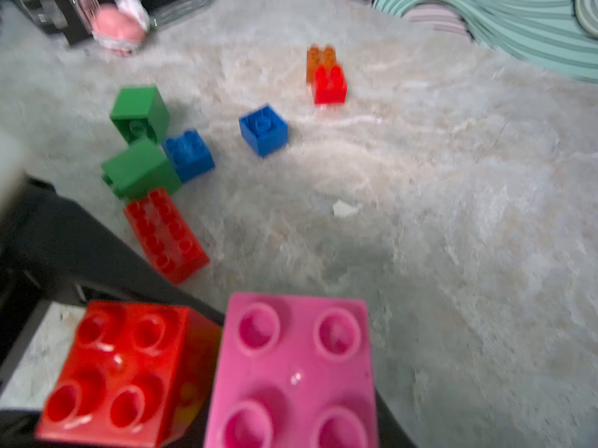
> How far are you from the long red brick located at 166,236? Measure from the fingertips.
Estimated at 12.7 centimetres.
